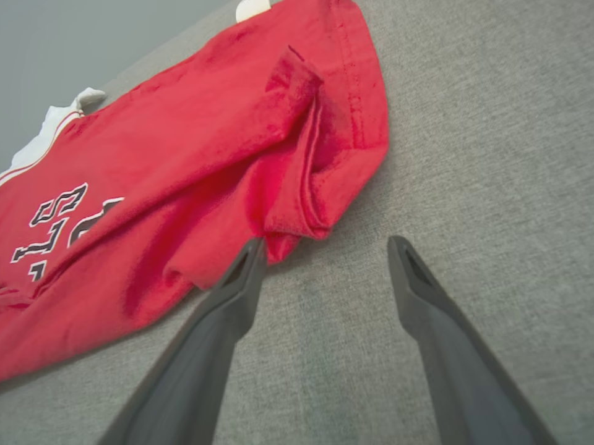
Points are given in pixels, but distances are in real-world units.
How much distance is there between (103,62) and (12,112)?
296 millimetres

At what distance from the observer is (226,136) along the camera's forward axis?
144mm

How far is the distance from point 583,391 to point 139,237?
6.91 inches

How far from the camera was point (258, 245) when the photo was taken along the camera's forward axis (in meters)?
0.099

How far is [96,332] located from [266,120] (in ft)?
0.428

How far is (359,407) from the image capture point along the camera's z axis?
10.3 cm

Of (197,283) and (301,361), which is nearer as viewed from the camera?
(301,361)

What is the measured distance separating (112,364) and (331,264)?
122 millimetres

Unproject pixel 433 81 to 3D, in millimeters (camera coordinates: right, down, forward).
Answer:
(63, -65, 136)

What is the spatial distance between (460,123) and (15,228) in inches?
13.41

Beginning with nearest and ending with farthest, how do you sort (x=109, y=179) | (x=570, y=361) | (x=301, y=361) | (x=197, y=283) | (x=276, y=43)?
(x=570, y=361), (x=301, y=361), (x=197, y=283), (x=276, y=43), (x=109, y=179)

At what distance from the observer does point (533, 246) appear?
9.6cm

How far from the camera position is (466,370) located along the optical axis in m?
0.060

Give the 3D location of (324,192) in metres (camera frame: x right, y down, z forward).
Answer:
(0.011, -0.012, 0.122)

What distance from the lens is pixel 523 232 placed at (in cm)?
9.8

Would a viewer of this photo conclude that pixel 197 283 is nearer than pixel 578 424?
No

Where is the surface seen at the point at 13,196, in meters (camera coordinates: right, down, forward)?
(-0.272, -0.025, 0.298)

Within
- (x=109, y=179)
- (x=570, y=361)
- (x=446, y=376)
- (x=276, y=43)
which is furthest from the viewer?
(x=109, y=179)

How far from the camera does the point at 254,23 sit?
0.203 metres

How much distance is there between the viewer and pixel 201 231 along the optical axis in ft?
0.477

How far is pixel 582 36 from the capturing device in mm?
113

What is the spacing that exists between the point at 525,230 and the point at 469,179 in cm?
2.6

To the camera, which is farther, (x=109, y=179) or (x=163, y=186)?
(x=109, y=179)
